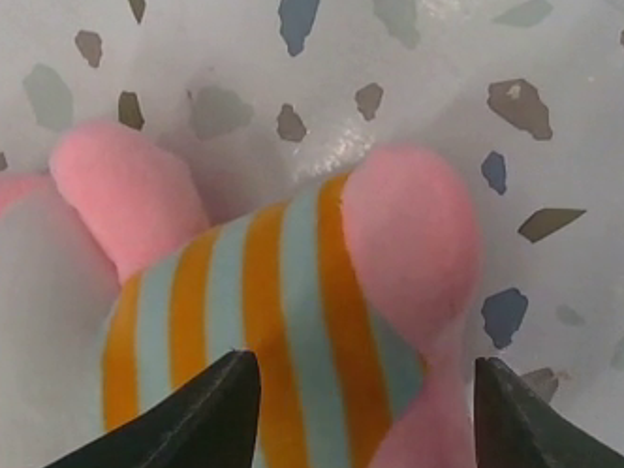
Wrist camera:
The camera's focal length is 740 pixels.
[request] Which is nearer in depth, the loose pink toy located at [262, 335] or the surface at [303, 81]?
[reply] the loose pink toy located at [262, 335]
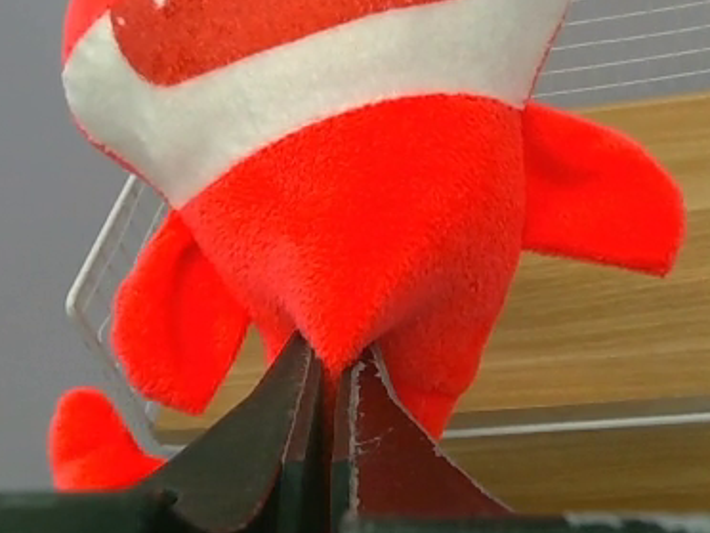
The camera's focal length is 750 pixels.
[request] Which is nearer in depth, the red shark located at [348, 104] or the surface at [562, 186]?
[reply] the red shark located at [348, 104]
